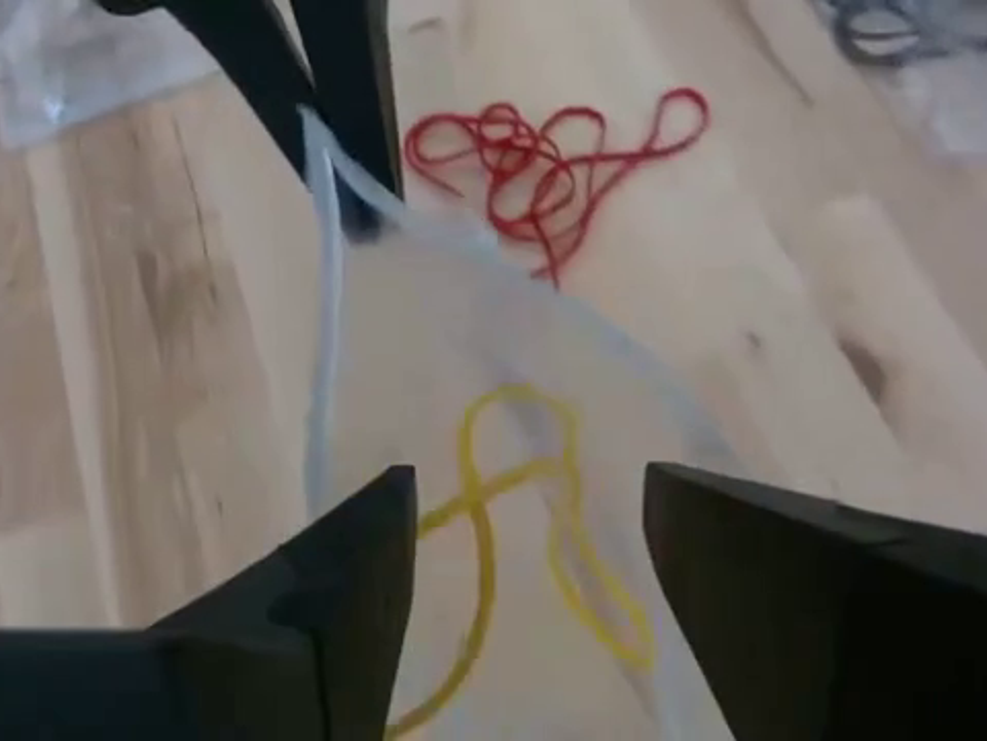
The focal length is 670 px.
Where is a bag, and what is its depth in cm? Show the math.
Position in the image: (480, 383)
Edge pixels: (306, 426), (709, 423)
Apparent size = sqrt((709 - 306)**2 + (426 - 423)**2) = 403 px
Physical size ~ 16.1 cm
Depth = focal length * physical size / apparent size = 670 * 16.1 / 403 = 26.8 cm
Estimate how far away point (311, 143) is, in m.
0.096
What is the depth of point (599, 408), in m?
0.265
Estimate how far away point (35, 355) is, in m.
0.301
